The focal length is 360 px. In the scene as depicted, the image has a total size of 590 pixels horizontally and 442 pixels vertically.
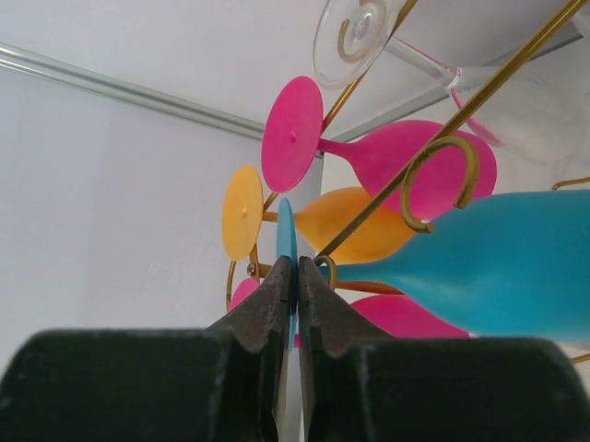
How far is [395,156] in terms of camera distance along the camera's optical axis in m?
0.259

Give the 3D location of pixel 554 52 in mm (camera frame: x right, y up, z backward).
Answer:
(307, 201, -426)

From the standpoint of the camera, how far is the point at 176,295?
702 mm

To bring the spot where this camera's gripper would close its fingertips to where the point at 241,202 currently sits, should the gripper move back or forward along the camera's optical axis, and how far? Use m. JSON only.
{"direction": "forward", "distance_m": 0.138}

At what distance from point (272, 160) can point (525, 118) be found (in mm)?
186

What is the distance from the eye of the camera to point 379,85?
0.599 m

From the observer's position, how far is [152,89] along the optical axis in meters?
0.681

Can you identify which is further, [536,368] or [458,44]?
[458,44]

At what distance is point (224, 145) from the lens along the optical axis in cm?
77.6

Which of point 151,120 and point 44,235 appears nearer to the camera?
point 44,235

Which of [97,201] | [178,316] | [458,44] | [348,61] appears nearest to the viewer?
[348,61]

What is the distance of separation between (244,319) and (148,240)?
0.660 meters

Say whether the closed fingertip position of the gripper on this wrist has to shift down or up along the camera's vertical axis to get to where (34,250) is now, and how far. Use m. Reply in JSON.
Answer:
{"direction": "down", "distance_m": 0.032}

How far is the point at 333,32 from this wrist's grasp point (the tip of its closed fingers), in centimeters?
13.8

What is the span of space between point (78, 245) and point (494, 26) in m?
0.714

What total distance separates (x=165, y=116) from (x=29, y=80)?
225 millimetres

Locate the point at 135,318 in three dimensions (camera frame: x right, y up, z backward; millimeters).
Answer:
(-301, -180, -662)

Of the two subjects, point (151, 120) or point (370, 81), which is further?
point (151, 120)

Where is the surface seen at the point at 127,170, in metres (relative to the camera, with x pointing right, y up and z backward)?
(-0.321, 0.094, -0.676)

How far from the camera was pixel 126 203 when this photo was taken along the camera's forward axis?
26.41 inches

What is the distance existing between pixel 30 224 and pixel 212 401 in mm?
710

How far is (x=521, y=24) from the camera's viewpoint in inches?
17.13

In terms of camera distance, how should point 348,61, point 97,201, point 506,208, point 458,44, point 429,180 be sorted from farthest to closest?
point 97,201, point 458,44, point 429,180, point 348,61, point 506,208

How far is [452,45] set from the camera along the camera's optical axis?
484mm

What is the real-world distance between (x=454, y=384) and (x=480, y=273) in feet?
0.376

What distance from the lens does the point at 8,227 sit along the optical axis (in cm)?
58.0

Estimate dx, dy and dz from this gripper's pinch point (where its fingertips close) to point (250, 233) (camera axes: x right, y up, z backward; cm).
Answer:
(-3.3, 0.7, -11.8)
